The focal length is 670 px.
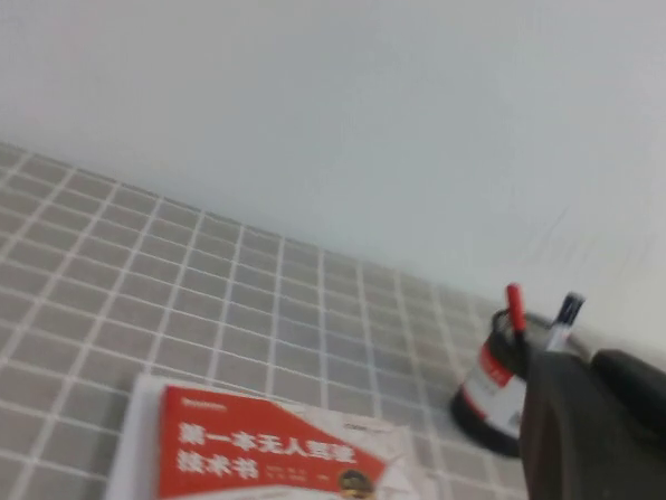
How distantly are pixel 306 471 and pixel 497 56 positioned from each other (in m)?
0.486

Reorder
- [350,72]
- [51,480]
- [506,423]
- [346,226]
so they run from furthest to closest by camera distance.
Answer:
[346,226]
[350,72]
[506,423]
[51,480]

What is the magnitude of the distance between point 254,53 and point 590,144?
0.385 meters

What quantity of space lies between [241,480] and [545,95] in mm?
531

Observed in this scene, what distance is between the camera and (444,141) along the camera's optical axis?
2.511ft

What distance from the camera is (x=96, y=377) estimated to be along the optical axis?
504 mm

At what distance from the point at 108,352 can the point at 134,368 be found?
1.03 inches

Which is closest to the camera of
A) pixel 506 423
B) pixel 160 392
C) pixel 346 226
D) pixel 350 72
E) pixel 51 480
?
pixel 51 480

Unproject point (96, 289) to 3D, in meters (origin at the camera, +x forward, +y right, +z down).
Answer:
(0.598, -0.209, 0.035)

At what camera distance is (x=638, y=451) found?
7.9 centimetres

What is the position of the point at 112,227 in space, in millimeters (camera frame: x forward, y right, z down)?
(697, -227, -23)

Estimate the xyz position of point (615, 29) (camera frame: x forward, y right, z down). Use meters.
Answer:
(0.708, 0.289, -0.226)

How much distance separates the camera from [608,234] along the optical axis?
82.2 centimetres

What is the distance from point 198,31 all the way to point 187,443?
1.480 feet

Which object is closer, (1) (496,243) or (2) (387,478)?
(2) (387,478)

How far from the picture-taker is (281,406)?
484mm

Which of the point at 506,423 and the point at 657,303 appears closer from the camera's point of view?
the point at 506,423

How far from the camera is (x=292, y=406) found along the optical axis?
0.488m

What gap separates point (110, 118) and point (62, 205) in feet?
0.385

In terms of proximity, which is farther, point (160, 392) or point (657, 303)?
point (657, 303)

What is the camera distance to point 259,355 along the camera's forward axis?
590 millimetres

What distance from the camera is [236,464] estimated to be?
425 mm

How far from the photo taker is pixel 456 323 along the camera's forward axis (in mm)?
763
